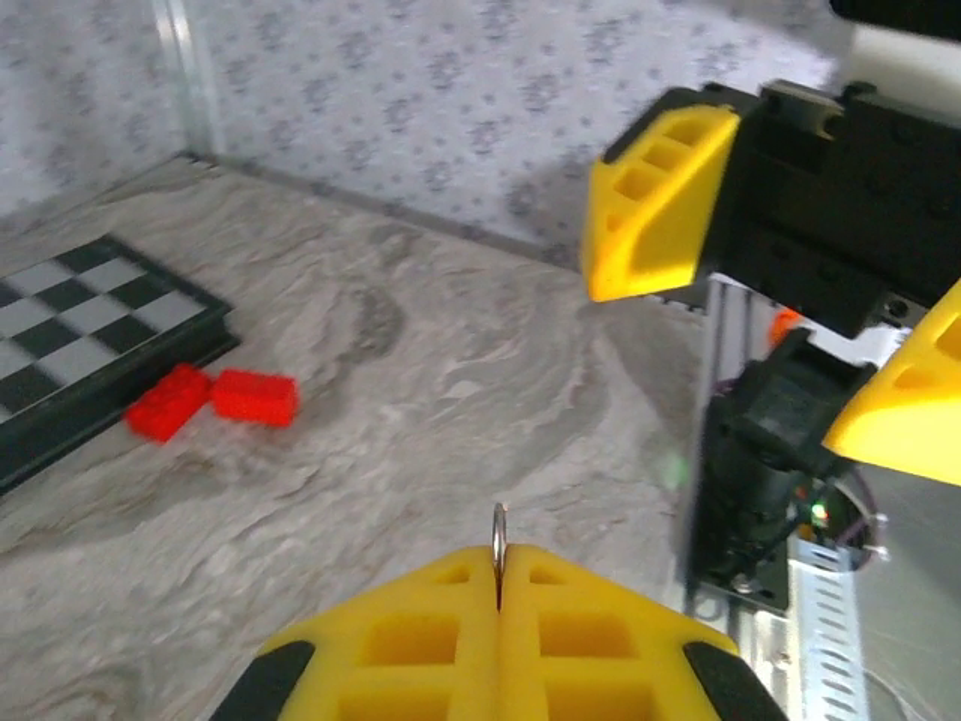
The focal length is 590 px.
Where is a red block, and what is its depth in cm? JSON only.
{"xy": [182, 394], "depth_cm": 46.0}
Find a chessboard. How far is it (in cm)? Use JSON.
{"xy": [98, 322], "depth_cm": 47.9}
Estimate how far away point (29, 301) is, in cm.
48.8
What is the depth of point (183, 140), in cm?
83.0
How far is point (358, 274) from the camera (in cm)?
63.7
